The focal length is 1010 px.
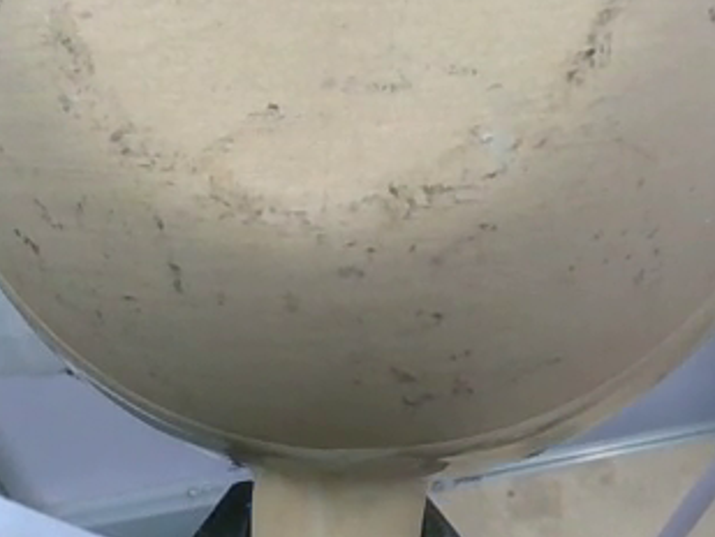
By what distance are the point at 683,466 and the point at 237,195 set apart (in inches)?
28.06

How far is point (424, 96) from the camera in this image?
0.273 feet

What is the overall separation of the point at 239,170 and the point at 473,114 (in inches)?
0.76

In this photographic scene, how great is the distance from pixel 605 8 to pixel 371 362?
3.5 cm

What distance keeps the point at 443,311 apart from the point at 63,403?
780mm

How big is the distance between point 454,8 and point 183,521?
0.780 meters

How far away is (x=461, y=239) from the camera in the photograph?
82 millimetres

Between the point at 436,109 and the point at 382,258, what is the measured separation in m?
0.013

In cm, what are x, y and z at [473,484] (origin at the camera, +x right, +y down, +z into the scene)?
(9.0, 16.9, 77.2)

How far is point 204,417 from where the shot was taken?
3.74 inches

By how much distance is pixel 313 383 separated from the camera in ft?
0.289

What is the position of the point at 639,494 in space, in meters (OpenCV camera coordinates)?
(0.205, 0.164, 0.718)

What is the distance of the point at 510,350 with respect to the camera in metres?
0.087

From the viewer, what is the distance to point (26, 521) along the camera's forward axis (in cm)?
50.0

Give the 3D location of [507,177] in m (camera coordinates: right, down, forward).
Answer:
(0.012, -0.007, 0.082)

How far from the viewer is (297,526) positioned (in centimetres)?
10.4

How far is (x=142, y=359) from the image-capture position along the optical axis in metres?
0.092

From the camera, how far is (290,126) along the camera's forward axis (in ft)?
0.274
